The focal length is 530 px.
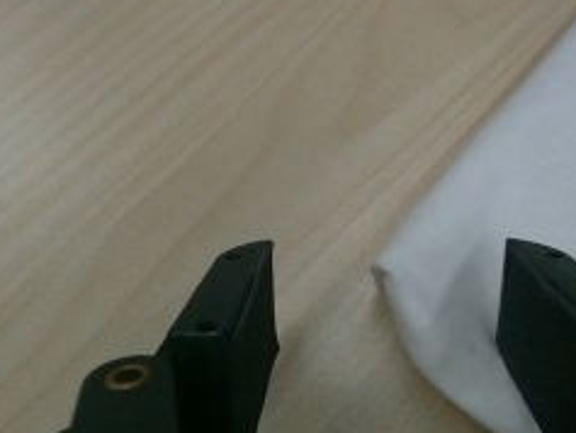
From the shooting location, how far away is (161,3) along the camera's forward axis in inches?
7.21

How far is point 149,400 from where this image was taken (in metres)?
0.06

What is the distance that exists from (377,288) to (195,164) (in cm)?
6.1

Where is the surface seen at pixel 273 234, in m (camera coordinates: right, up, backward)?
(-0.003, -0.005, -0.131)

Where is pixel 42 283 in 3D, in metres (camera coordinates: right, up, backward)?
(-0.059, -0.017, -0.135)

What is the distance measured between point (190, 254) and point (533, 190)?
0.269ft

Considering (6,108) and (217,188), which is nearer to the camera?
(217,188)

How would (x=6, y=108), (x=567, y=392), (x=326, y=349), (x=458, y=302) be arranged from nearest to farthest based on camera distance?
(x=567, y=392)
(x=458, y=302)
(x=326, y=349)
(x=6, y=108)

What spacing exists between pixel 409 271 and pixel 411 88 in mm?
67

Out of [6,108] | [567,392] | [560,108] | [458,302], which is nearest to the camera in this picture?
[567,392]

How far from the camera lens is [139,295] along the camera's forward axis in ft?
0.42

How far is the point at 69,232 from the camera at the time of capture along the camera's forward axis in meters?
0.14

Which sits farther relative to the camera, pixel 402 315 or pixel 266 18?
pixel 266 18

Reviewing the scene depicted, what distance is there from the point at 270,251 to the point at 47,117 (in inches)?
3.97

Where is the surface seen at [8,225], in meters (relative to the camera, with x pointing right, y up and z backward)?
(-0.072, -0.003, -0.146)

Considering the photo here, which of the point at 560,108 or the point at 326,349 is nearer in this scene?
the point at 326,349

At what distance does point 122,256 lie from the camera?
13.6 centimetres

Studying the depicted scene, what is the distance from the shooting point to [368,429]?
10.6 centimetres

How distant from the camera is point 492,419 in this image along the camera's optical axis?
98mm

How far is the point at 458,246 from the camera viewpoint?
0.10 metres

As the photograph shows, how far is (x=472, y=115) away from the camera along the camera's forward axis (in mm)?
139

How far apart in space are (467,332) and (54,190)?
11.4cm

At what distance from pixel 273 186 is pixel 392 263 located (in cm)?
4.4
